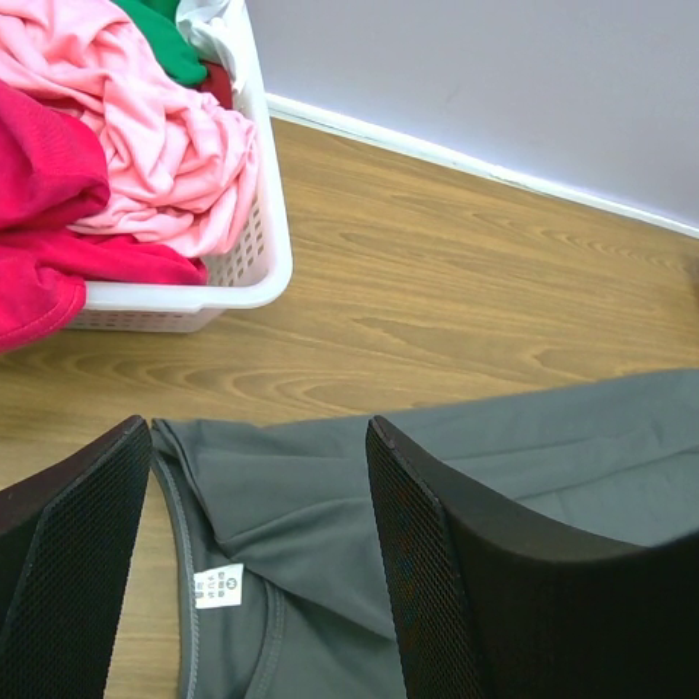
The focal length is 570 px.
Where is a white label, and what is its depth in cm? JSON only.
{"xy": [219, 586], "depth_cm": 35.3}
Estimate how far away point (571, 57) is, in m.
0.56
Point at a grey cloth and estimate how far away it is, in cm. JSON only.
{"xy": [629, 459], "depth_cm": 51.5}
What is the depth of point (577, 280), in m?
0.62
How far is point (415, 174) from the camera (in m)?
0.62
